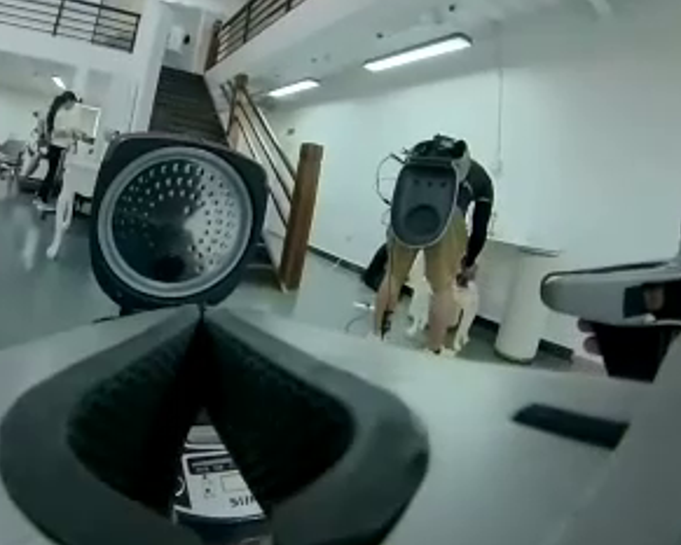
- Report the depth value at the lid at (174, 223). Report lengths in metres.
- ~0.472 m
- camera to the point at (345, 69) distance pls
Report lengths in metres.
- ~4.151 m
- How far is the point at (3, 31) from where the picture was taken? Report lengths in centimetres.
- ~274.3 cm
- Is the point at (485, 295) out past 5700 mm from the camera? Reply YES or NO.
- NO
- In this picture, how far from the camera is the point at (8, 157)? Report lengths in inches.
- ~128.2 in
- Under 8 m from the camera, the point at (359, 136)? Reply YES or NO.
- YES
